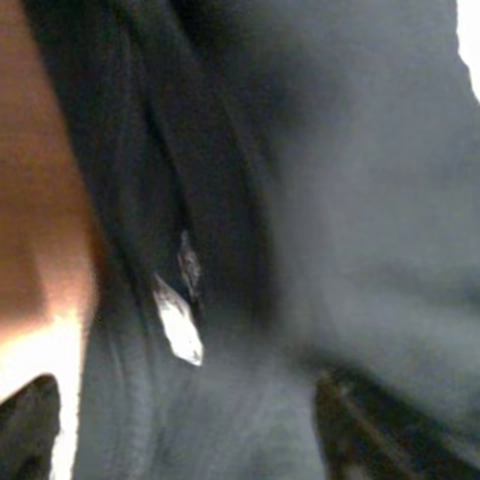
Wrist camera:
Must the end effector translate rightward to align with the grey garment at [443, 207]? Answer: Yes.
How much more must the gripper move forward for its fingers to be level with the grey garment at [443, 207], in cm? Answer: Around 8.0 centimeters to go.
